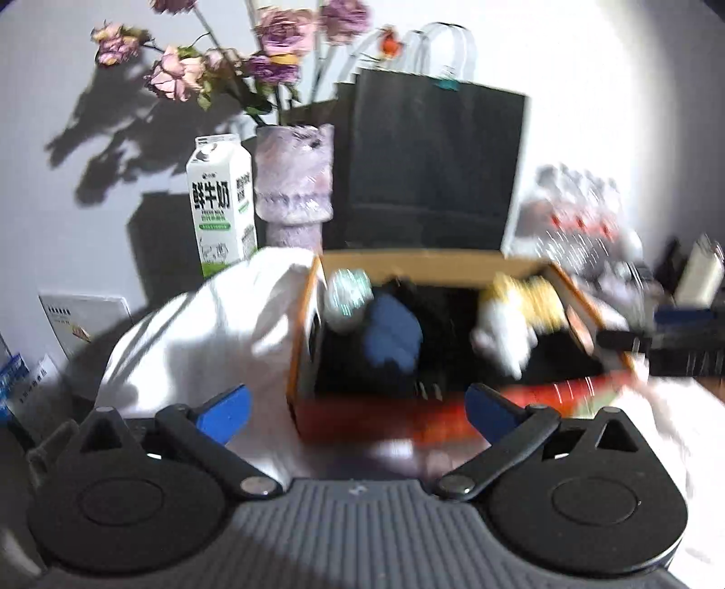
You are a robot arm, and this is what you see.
Q1. The dark blue pouch — depth? (Use none if it's out of view.)
A1. The distance between the lens and the dark blue pouch is 314 mm.

Q2. Need depth of the open orange cardboard box near <408, 259> from the camera. (Use none if it's out of view.)
A2. The camera is separated from the open orange cardboard box near <408, 259> by 417 mm.

